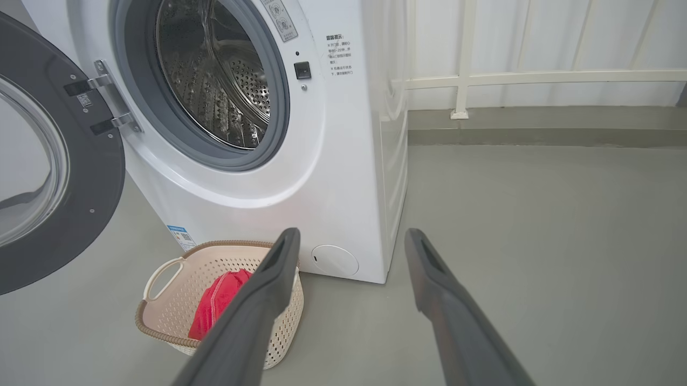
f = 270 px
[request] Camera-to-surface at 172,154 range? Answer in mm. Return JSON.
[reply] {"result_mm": 526}
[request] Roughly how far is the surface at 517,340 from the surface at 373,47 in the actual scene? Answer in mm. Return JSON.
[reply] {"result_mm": 522}
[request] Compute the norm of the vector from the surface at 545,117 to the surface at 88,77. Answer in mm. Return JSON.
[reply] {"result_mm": 1363}
